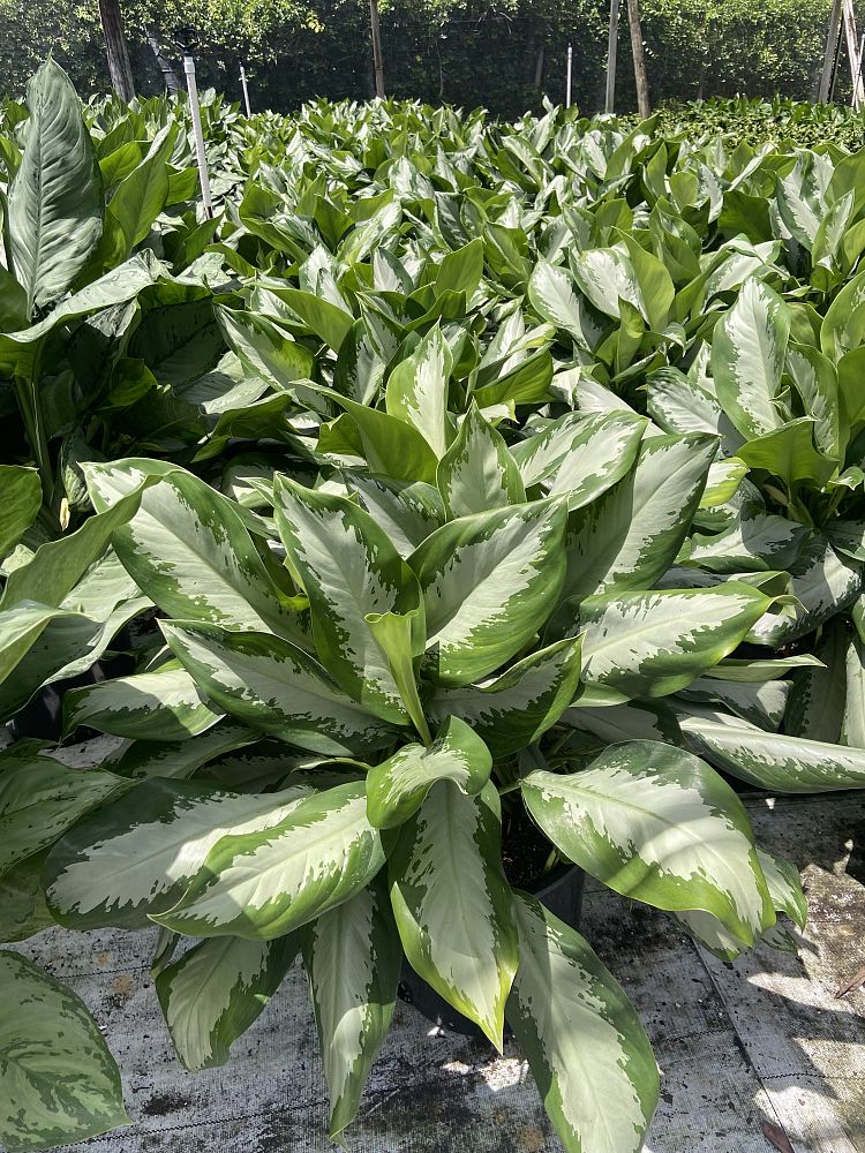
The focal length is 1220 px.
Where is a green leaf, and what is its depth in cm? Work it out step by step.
Position in the image: (457, 903)
Edge pixels: (438, 783), (498, 1048)
Apparent size = sqrt((498 - 438)^2 + (1048 - 783)^2) = 272 px
Actual size ≈ 23.5 cm
Distance = focal length * actual size / apparent size = 1220 * 23.5 / 272 = 105.4 cm
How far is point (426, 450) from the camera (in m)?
1.228
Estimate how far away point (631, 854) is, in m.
1.030
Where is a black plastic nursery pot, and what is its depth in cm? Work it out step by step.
Position in the image: (551, 897)
Edge pixels: (420, 1012), (584, 874)
Apparent size = sqrt((584 - 420)^2 + (1012 - 874)^2) = 214 px
Actual size ≈ 22.5 cm
Distance = focal length * actual size / apparent size = 1220 * 22.5 / 214 = 128.3 cm
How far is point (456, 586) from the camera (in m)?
1.099
